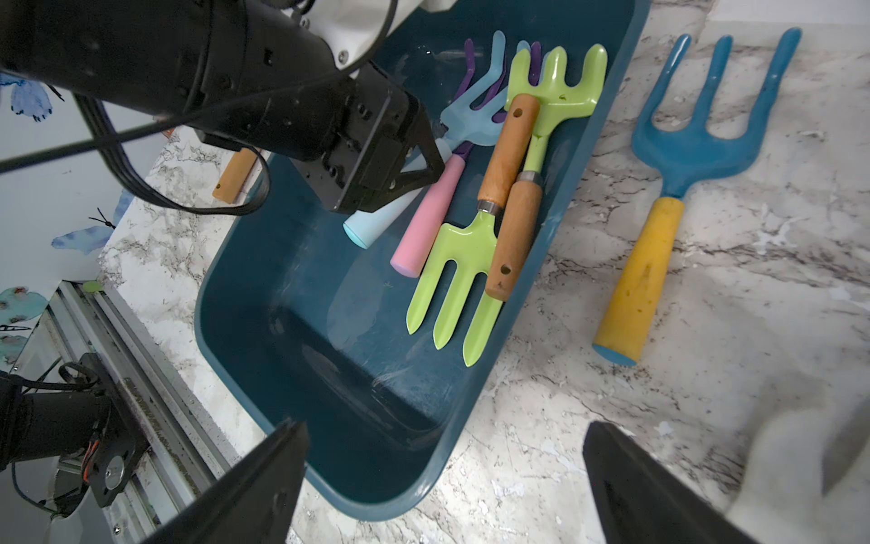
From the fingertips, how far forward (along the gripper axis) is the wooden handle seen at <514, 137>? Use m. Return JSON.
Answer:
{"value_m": 0.171}
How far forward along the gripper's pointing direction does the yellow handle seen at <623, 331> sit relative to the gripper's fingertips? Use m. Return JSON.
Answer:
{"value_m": 0.081}
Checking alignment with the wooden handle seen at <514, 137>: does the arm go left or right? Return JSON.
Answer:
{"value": "right"}
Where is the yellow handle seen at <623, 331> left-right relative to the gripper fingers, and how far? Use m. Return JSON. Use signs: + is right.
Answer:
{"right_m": 0.107}
